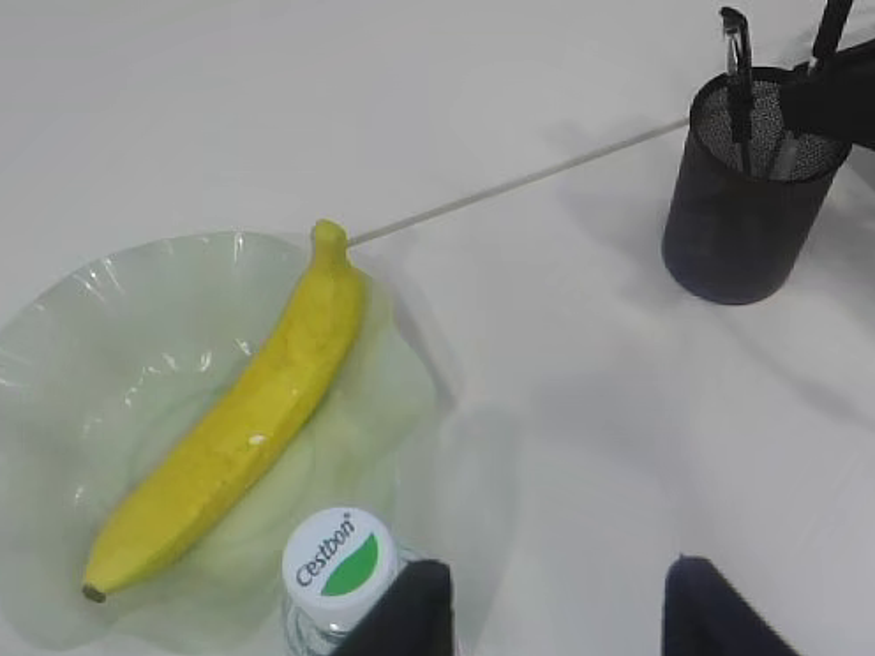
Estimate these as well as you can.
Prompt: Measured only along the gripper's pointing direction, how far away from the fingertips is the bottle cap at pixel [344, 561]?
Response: 0.111 meters

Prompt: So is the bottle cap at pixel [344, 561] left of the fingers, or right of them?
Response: left

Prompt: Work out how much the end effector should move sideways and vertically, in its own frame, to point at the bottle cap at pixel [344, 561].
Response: left 0.059 meters / down 0.059 meters

